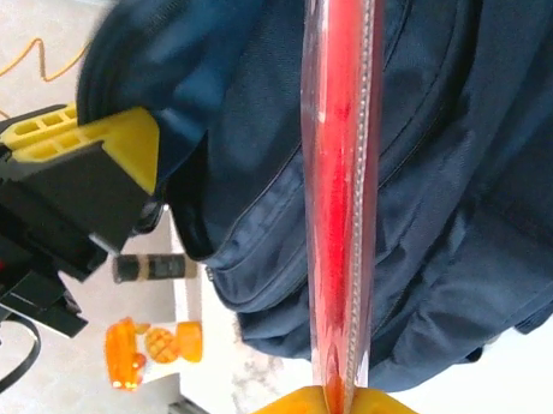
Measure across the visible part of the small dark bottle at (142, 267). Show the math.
Physical span ≈ 11.1 cm
Opposite edges: (112, 269), (197, 265)
Span in the image = √((197 − 112)² + (269 − 265)²) = 85 px
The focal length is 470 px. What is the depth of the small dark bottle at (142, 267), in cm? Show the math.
Distance = focal length × physical span / span in the image = 470 × 11.1 / 85 = 61.4 cm
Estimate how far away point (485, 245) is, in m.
0.191
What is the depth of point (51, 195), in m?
0.198
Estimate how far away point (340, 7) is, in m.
0.070
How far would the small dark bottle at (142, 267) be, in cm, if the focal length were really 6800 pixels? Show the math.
Distance = focal length × physical span / span in the image = 6800 × 11.1 / 85 = 888.0 cm
